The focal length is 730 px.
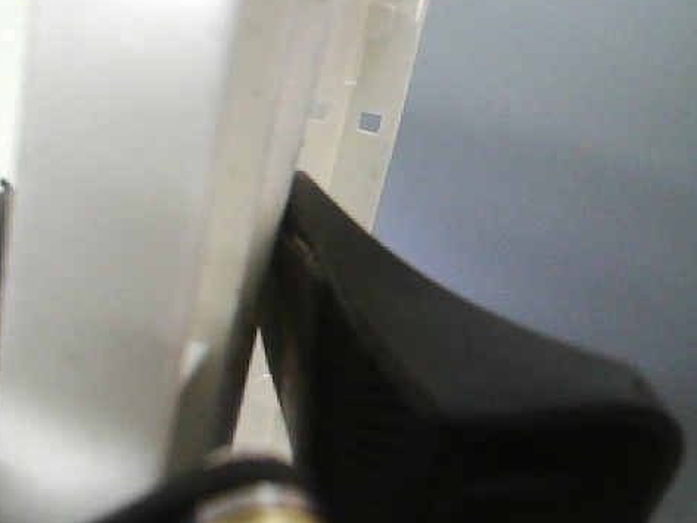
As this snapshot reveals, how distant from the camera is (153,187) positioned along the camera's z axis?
0.072 metres

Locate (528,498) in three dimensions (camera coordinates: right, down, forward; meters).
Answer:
(0.015, 0.020, 0.061)

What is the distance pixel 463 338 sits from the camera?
73 millimetres

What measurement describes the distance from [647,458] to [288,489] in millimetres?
30

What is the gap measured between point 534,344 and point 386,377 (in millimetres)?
16

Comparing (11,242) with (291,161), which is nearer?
(11,242)

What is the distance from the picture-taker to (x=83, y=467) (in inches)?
3.06

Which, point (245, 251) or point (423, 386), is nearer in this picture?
point (423, 386)

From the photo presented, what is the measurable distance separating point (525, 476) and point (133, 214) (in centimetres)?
4.4

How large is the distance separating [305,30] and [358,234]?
1.12 inches

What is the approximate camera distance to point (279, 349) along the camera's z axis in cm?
11.5

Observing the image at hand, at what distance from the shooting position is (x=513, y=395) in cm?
6.1

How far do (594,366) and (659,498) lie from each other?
0.041 ft

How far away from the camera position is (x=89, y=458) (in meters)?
0.077

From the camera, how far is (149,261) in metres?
0.074

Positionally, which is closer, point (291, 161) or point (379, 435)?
point (379, 435)

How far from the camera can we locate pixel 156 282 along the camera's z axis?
7.4 centimetres

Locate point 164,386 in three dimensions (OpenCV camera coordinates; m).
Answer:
(-0.020, 0.013, 0.077)

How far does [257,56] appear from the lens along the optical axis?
7.7 cm

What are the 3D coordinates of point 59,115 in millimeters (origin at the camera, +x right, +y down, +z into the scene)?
(-29, -14, 71)
